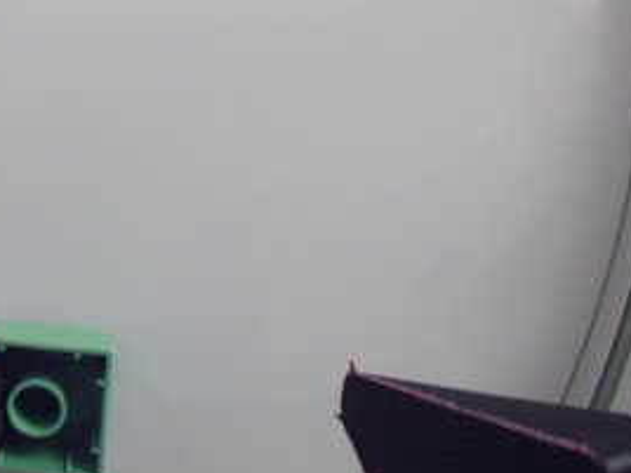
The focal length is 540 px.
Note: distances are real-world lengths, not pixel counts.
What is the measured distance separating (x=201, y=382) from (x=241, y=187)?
2.02 inches

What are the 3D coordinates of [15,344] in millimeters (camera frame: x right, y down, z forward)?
(-59, 22, 94)

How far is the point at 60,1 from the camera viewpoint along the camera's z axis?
0.114m

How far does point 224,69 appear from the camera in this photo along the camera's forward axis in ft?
0.435

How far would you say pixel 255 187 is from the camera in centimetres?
13.7

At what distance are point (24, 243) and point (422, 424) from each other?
96 mm

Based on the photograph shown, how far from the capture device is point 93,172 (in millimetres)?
120

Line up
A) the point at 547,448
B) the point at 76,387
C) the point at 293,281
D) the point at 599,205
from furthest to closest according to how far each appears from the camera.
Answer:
the point at 599,205 → the point at 293,281 → the point at 76,387 → the point at 547,448

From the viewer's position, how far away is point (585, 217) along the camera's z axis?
0.631 feet

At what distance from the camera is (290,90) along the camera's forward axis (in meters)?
0.140

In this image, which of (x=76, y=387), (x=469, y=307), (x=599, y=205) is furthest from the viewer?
(x=599, y=205)

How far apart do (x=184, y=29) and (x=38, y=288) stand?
0.076 m

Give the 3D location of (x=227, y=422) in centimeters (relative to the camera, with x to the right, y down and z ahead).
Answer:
(-2.2, 5.0, 13.6)

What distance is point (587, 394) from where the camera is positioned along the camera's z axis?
0.600ft

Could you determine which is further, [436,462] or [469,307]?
[469,307]

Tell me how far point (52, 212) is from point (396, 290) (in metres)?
0.097

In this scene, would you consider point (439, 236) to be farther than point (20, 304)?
Yes

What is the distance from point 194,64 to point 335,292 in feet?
0.234

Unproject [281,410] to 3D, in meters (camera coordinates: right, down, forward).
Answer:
(-0.008, 0.048, 0.142)

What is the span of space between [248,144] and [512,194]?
3.68 inches

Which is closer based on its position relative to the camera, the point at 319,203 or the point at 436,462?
the point at 436,462

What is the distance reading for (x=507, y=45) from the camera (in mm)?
174

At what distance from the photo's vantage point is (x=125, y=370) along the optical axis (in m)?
0.124
